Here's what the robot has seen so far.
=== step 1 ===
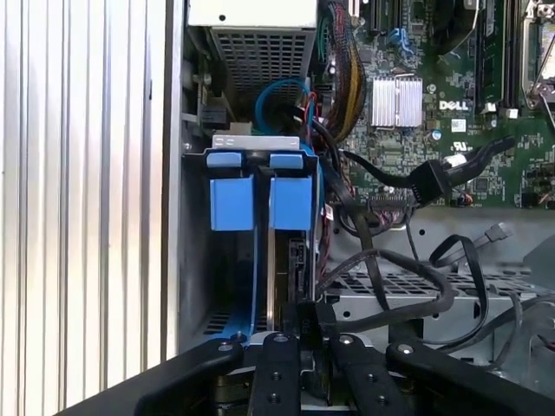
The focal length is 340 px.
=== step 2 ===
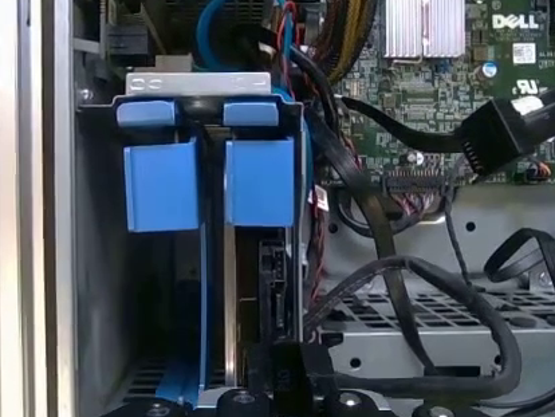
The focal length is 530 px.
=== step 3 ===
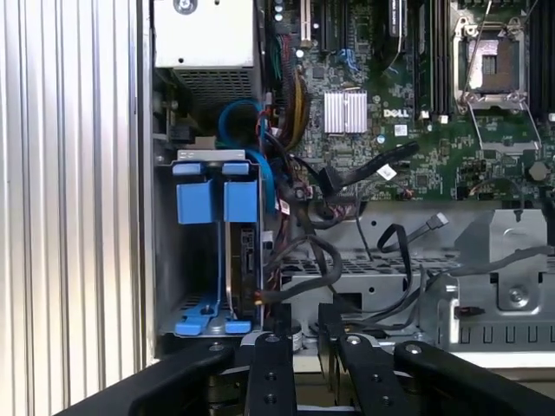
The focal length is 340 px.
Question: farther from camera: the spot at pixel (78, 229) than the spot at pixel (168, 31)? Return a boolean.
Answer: True

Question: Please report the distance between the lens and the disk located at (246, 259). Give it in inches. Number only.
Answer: 9.1

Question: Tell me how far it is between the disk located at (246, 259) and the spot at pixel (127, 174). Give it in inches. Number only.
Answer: 8.8

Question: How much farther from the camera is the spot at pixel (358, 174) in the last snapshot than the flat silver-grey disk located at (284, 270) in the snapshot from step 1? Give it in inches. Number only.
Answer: 7.0

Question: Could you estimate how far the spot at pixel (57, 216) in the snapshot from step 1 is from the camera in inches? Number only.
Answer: 13.0

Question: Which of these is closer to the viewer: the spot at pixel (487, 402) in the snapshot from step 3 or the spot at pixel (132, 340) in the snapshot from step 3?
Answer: spot at pixel (487, 402) in the snapshot from step 3

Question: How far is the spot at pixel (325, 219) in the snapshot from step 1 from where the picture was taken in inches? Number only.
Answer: 10.2

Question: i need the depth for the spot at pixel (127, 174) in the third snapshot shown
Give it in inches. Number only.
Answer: 15.0

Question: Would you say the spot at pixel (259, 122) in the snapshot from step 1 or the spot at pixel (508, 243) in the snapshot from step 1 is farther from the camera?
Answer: spot at pixel (508, 243) in the snapshot from step 1

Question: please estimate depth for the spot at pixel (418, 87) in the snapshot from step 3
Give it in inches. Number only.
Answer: 13.7

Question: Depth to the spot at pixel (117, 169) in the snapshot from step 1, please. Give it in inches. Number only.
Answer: 13.1

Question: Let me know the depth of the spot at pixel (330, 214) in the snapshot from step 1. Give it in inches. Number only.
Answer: 10.4

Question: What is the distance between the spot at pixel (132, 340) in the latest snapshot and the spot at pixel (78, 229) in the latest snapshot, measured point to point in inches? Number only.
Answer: 5.5

